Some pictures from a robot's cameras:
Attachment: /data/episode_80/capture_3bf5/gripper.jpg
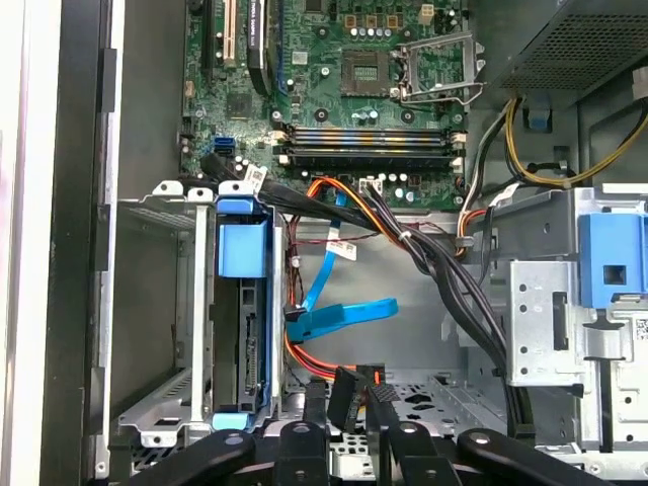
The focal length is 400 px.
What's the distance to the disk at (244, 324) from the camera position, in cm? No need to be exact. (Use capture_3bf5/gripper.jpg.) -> ~20 cm
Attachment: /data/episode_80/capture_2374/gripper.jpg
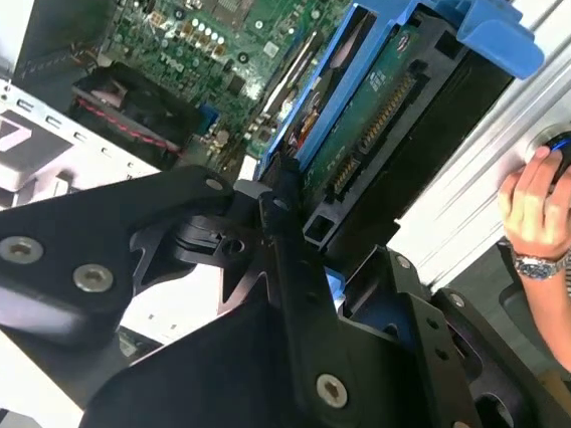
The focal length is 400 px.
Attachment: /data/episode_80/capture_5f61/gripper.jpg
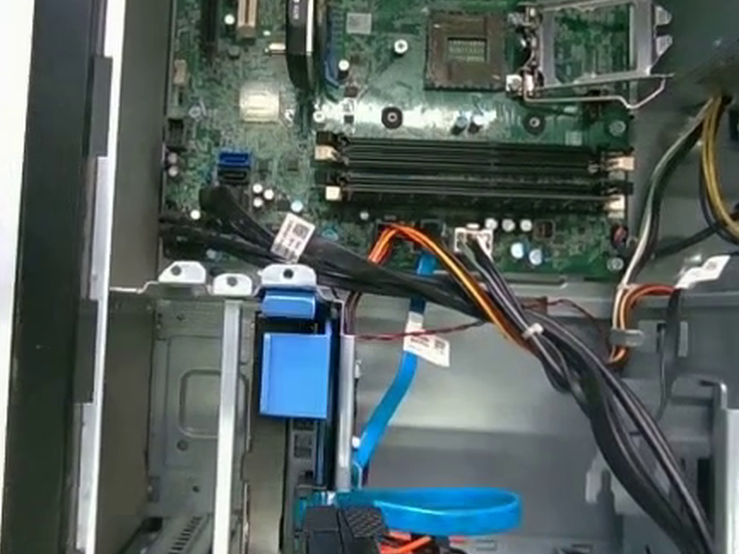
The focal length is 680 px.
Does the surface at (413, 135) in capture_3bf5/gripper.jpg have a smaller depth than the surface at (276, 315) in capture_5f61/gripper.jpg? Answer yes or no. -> No
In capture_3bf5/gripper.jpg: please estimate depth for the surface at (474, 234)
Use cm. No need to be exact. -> ~31 cm
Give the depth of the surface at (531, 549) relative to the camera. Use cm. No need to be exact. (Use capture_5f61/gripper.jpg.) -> ~37 cm
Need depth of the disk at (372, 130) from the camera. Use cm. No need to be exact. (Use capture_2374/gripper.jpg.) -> ~11 cm
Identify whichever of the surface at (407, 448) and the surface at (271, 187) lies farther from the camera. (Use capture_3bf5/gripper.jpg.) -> The surface at (271, 187)
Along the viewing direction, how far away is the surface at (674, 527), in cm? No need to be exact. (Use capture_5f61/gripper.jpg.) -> ~25 cm
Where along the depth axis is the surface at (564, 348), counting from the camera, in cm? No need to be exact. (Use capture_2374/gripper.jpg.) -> ~62 cm
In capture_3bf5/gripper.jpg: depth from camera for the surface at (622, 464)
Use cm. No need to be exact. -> ~19 cm
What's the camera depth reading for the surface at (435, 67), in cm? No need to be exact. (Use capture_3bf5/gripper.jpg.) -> ~35 cm
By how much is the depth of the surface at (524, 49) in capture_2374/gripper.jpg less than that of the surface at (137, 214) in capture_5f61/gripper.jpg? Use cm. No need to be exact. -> 21 cm
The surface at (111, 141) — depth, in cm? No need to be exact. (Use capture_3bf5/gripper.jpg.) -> ~19 cm
